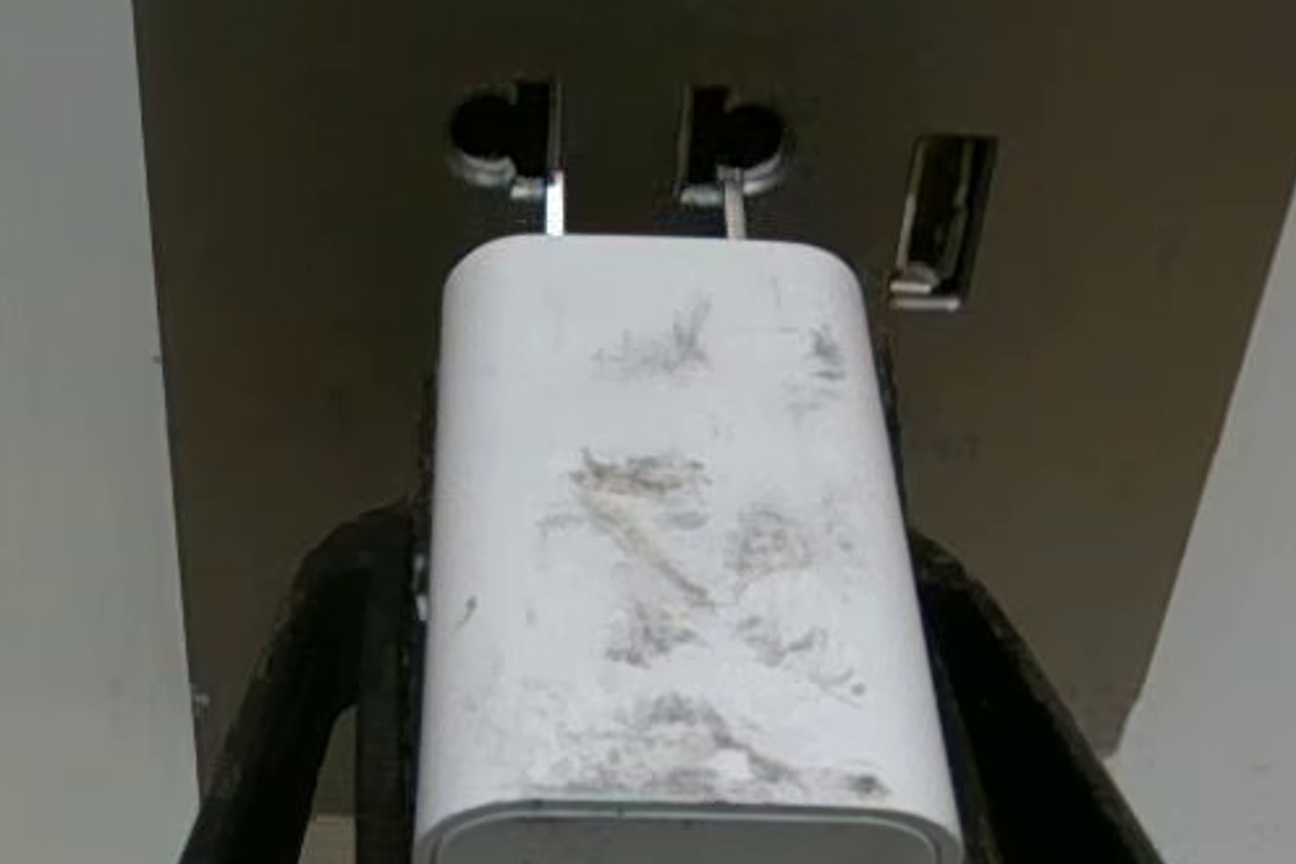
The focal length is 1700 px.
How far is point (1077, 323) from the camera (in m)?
0.13
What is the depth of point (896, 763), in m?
0.09
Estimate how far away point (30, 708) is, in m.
0.16
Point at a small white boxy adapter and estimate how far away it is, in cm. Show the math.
Location: (687, 820)
Edges: (422, 716), (938, 716)
Apparent span = 938 − 422 = 516 px
Real span ≈ 2.9 cm
Distance = focal length × real span ÷ apparent span = 1700 × 2.9 ÷ 516 = 9.6 cm
